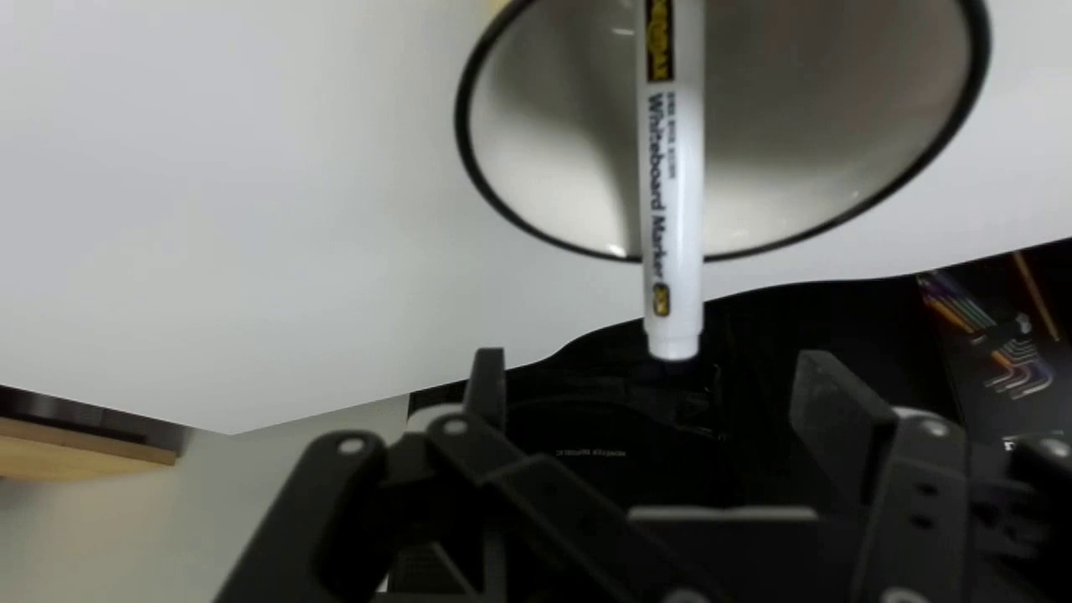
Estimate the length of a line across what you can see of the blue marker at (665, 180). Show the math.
Physical size: about 1.4 cm
Opposite edges: (639, 180), (704, 180)
Size in the image = 704 - 639 = 65 px
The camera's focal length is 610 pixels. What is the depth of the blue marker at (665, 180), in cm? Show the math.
Distance from the camera = focal length * physical size / size in the image = 610 * 1.4 / 65 = 13.1 cm
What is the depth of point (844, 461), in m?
0.136
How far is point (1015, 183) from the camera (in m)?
0.274
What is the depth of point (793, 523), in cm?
9.5
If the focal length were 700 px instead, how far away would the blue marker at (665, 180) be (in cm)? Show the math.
Distance from the camera = focal length * physical size / size in the image = 700 * 1.4 / 65 = 15.1 cm
